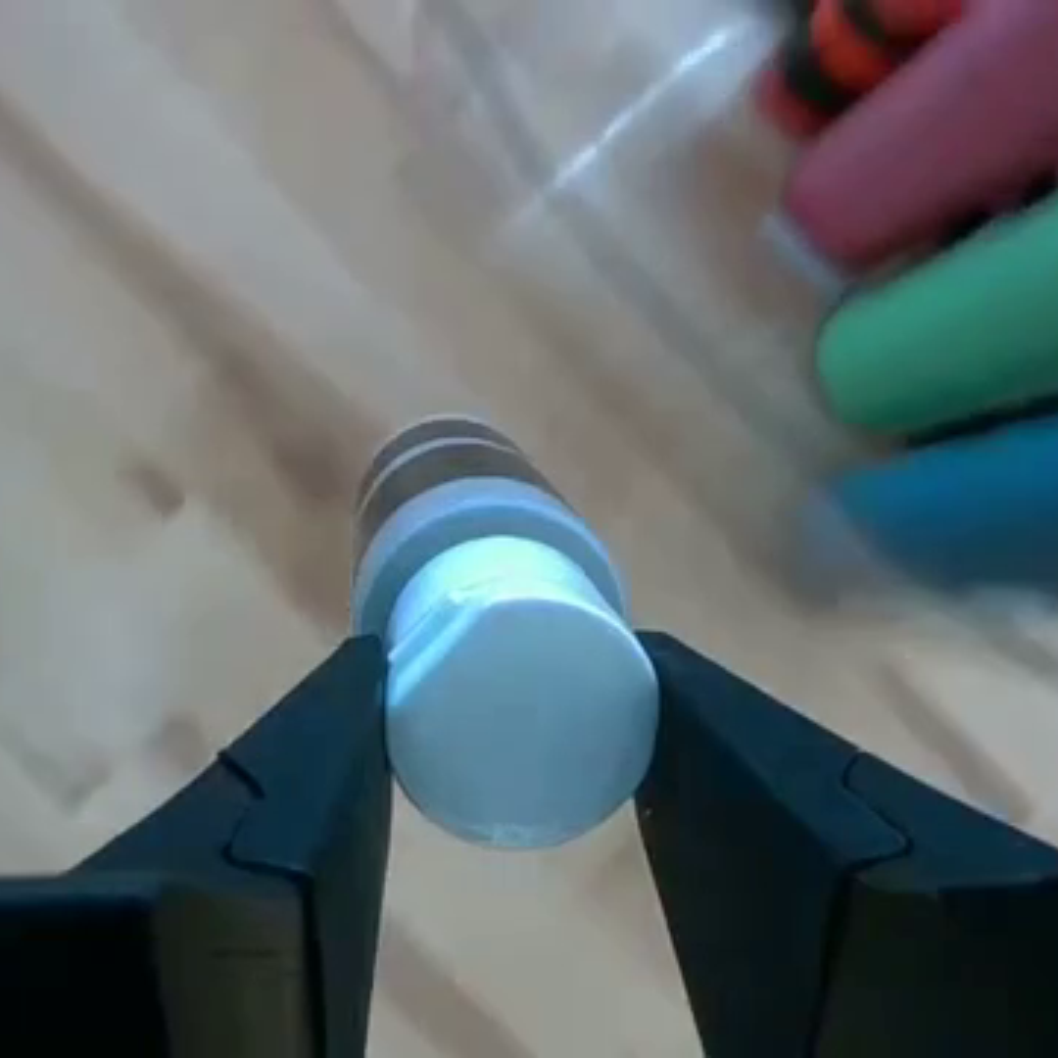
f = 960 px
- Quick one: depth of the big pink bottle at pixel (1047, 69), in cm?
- It's roughly 22.1 cm from the lens.
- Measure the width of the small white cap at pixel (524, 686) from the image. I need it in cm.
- Close to 2.6 cm.
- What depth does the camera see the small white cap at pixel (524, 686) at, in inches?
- Close to 3.6 in.
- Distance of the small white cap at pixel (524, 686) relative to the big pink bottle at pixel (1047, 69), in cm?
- That's roughly 22.3 cm.
